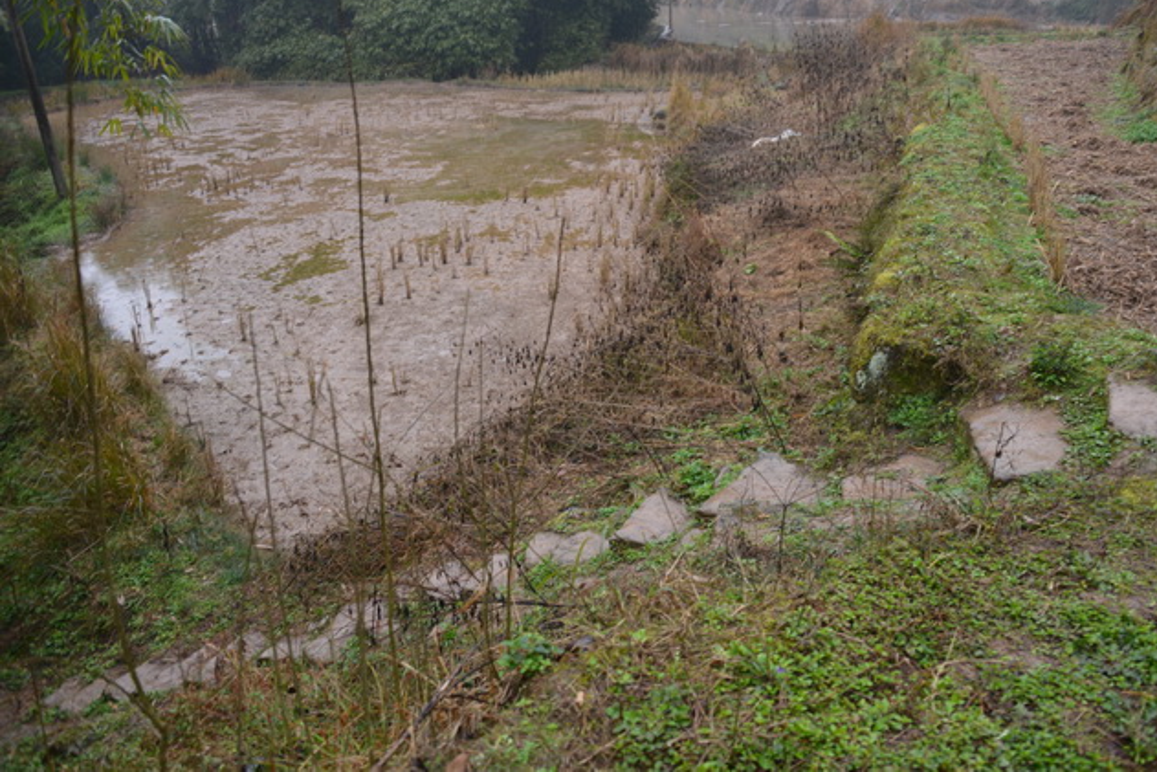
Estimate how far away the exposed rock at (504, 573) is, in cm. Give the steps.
Endpoints: (504, 552), (504, 593)
Actual size ~ 18.0 cm
Size in pixels = 593 - 552 = 41 px
Focal length ~ 820 px
Distance = focal length * actual size / size in pixels = 820 * 18.0 / 41 = 360.0 cm
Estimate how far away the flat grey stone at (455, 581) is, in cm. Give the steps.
Endpoints: (421, 582), (481, 582)
Actual size ~ 27.5 cm
Size in pixels = 481 - 421 = 60 px
Distance = focal length * actual size / size in pixels = 820 * 27.5 / 60 = 375.8 cm
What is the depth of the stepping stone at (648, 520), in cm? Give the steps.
Endpoints: (664, 490), (616, 540)
Actual size ~ 32.1 cm
Size in pixels = sqrt((664 - 616)**2 + (540 - 490)**2) = 69 px
Distance = focal length * actual size / size in pixels = 820 * 32.1 / 69 = 381.5 cm
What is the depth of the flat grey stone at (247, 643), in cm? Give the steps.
Endpoints: (230, 646), (269, 646)
Actual size ~ 18.5 cm
Size in pixels = 269 - 230 = 39 px
Distance = focal length * actual size / size in pixels = 820 * 18.5 / 39 = 389.0 cm
